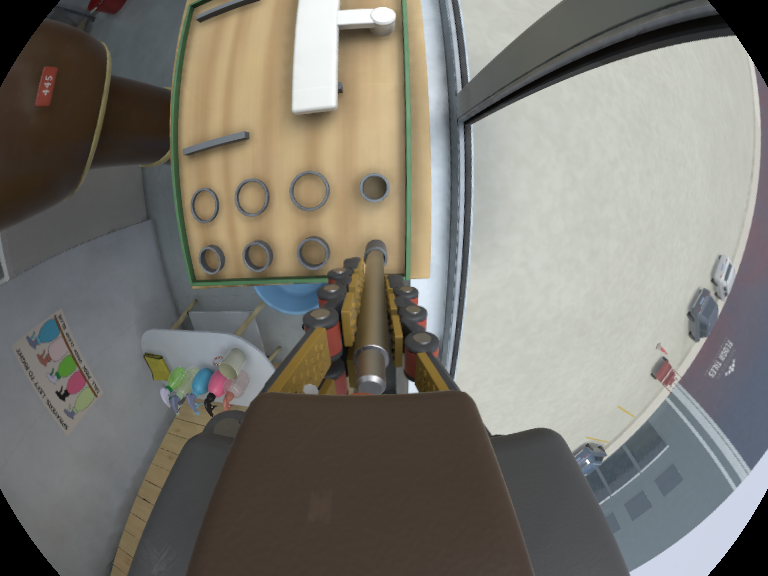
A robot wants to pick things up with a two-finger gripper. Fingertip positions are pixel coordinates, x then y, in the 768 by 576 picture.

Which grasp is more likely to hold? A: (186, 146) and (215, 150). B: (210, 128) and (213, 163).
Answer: B

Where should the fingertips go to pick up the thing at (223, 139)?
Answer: [[215, 131], [216, 156]]

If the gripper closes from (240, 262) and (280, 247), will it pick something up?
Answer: Yes

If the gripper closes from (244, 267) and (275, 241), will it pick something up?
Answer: Yes

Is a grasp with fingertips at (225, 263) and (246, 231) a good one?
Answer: No

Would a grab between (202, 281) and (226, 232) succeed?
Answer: No

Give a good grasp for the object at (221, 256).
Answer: [[197, 268], [235, 264]]

